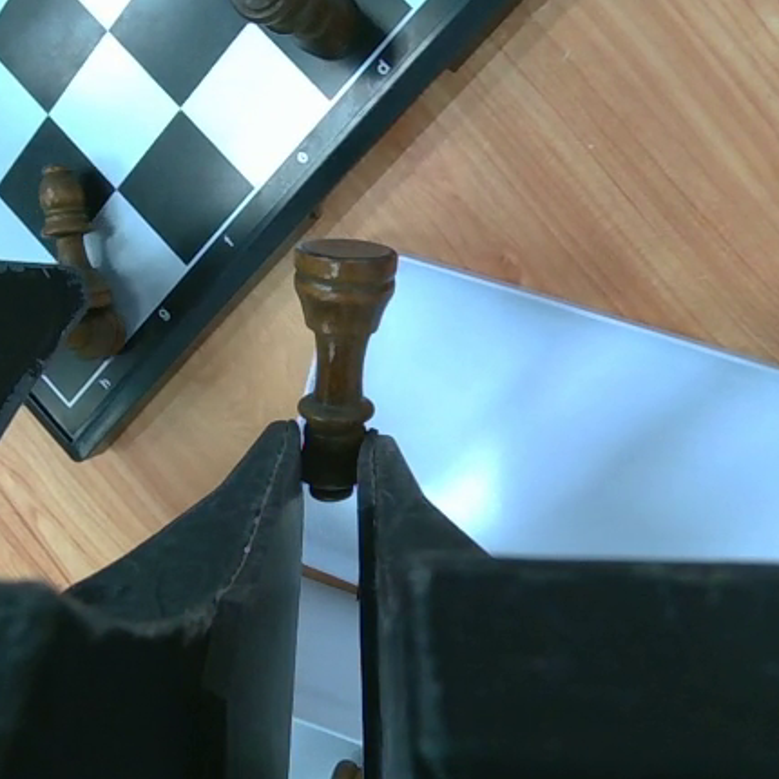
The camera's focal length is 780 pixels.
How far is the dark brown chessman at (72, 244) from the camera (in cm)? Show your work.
True span ≈ 5.9 cm
Endpoints: (53, 165), (101, 358)
Apparent span = √((101 - 53)² + (358 - 165)²) = 199 px
Distance from the camera = focal length × true span / apparent span = 780 × 5.9 / 199 = 23.1 cm
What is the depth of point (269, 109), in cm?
21.2
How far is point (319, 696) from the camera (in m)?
0.250
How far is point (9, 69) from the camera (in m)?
0.233
